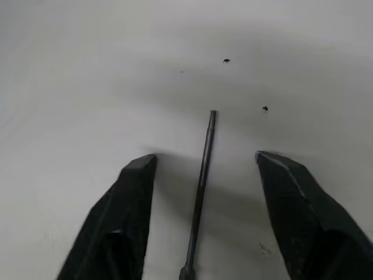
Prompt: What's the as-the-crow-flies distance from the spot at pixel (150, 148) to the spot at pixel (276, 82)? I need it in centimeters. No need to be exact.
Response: 6 centimeters

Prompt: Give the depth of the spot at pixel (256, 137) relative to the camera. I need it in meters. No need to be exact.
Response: 0.10 meters

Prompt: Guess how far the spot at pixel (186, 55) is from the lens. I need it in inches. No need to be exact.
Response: 4 inches

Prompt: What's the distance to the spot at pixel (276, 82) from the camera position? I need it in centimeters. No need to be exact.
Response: 11 centimeters

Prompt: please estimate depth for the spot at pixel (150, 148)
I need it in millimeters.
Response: 105 millimeters

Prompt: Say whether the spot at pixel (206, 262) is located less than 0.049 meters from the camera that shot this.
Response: no

